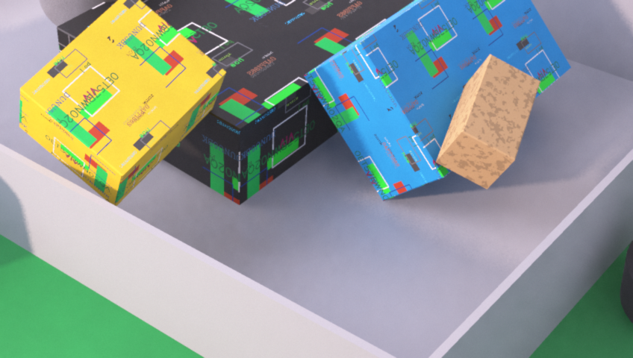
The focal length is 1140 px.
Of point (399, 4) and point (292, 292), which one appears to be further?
point (399, 4)

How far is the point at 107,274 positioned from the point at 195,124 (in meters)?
0.107

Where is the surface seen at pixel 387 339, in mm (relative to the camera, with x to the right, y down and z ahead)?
(40, 90, 638)

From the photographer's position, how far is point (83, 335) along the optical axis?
651 mm

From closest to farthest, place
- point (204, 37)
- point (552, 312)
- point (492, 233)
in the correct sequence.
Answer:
point (552, 312) < point (492, 233) < point (204, 37)

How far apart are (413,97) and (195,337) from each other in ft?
0.643

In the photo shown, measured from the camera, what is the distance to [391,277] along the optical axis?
67.9cm

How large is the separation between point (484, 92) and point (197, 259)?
204mm

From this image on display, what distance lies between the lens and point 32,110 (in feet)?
2.102

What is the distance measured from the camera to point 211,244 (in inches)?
27.86

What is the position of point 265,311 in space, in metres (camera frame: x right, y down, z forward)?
(-0.026, 0.066, 0.571)

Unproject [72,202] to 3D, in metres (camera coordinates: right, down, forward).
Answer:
(-0.138, 0.013, 0.644)

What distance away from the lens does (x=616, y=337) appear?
63.8 centimetres

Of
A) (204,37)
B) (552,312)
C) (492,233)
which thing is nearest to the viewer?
(552,312)

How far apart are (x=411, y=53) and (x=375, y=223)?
10.9cm

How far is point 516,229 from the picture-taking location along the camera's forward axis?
711mm

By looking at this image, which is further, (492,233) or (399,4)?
(399,4)

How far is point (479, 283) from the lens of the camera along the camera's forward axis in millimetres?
673

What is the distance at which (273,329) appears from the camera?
57.4 cm

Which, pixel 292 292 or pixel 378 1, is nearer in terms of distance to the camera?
pixel 292 292

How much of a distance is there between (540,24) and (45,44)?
15.39 inches

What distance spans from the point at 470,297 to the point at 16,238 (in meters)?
0.283

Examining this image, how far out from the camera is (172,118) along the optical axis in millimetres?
646
